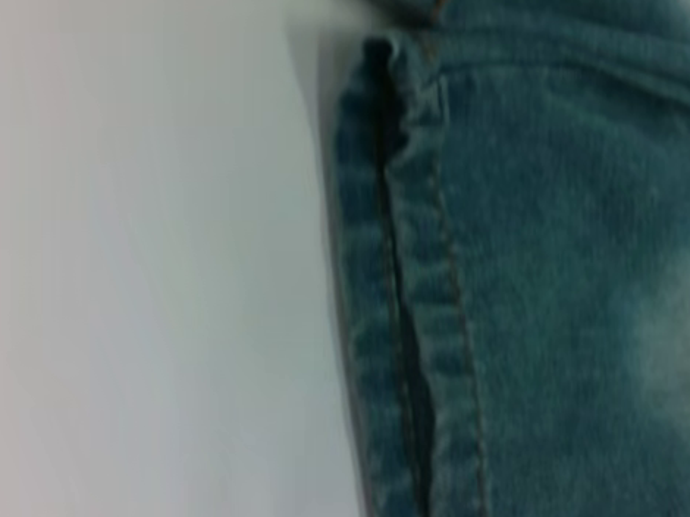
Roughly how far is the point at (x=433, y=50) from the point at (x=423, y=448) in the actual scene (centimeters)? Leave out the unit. 9.4
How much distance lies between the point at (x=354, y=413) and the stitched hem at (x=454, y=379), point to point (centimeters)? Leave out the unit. 2.8
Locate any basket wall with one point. Not found.
